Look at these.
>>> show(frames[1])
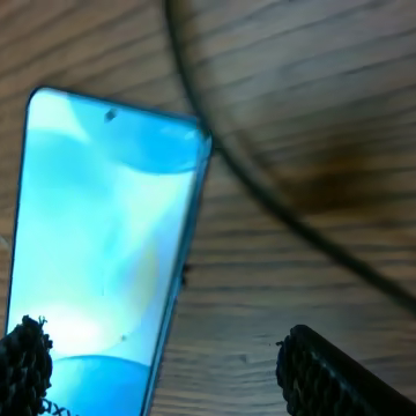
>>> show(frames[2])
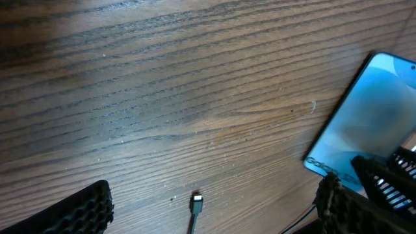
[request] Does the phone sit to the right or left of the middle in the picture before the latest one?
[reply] left
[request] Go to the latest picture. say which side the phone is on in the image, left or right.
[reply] right
